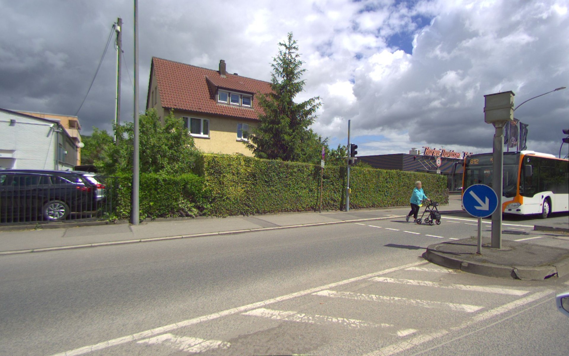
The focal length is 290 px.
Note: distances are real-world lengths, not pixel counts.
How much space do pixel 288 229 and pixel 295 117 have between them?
29.7ft

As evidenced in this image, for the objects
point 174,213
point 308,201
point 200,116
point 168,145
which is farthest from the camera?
point 200,116

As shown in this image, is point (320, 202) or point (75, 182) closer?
point (75, 182)

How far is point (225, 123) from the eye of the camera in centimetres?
2421

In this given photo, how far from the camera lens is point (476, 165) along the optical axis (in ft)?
46.1

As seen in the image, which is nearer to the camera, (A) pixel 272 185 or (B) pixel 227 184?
(B) pixel 227 184

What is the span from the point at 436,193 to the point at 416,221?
9552 millimetres

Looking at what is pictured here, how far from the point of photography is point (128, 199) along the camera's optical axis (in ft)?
29.4

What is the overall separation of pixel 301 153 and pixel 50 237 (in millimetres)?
12052

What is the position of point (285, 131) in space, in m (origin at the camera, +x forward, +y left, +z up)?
(16.11, 0.05, 2.60)

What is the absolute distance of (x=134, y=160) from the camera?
8.83 metres

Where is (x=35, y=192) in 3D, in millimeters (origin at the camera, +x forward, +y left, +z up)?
(8281, 7136, -334)

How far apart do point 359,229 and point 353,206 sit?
582cm

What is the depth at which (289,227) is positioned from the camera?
929 centimetres

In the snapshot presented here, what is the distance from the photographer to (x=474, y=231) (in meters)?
8.77

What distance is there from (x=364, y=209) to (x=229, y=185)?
267 inches

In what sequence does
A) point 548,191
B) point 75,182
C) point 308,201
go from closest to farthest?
point 75,182 → point 308,201 → point 548,191

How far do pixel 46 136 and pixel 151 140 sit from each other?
21.8 meters

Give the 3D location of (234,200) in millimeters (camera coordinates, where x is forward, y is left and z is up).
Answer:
(10927, 1952, -742)

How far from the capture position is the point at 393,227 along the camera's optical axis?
9.43 metres

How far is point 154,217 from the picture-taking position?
9.41 meters

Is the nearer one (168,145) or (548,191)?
(168,145)

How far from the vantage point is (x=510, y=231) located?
899 centimetres
